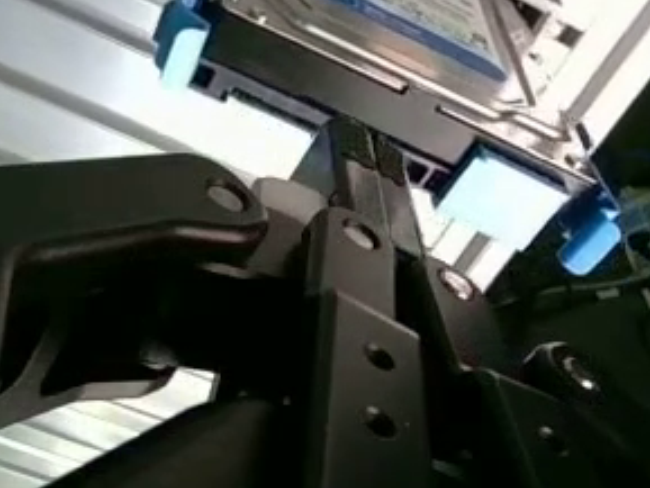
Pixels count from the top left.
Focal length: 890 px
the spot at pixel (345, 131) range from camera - 0.16 m
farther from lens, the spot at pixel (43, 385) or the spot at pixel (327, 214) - the spot at pixel (327, 214)
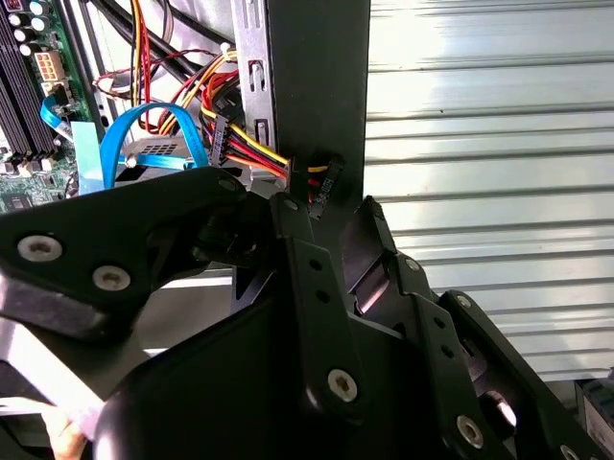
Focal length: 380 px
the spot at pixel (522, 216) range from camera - 0.38 m
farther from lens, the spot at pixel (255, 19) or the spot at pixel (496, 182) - the spot at pixel (496, 182)
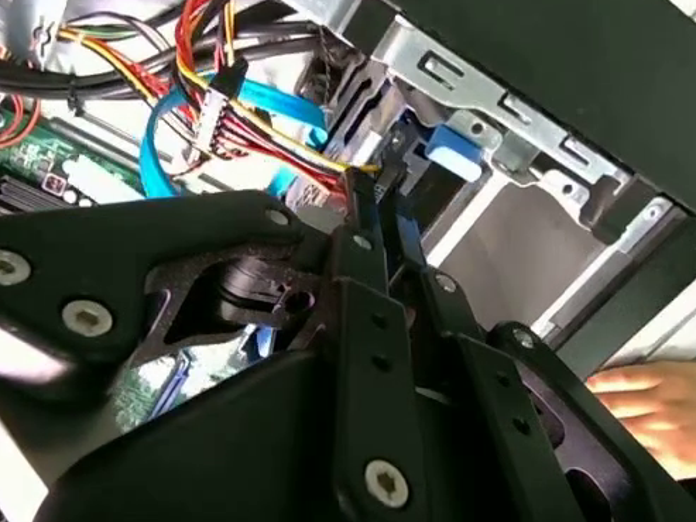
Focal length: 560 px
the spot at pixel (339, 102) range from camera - 0.24 m
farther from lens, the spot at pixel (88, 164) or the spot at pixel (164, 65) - the spot at pixel (88, 164)
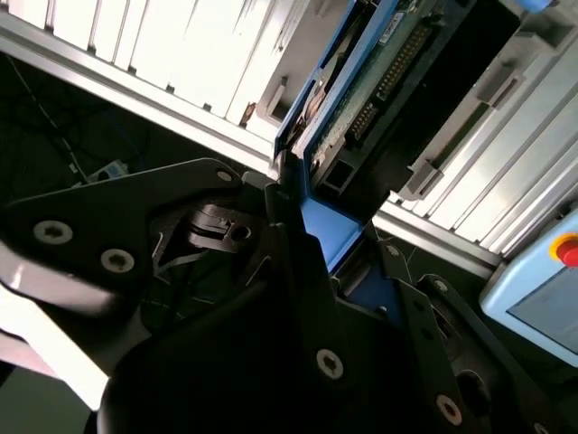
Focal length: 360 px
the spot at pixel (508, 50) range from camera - 0.33 m
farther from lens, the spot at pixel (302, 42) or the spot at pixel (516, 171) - the spot at pixel (516, 171)
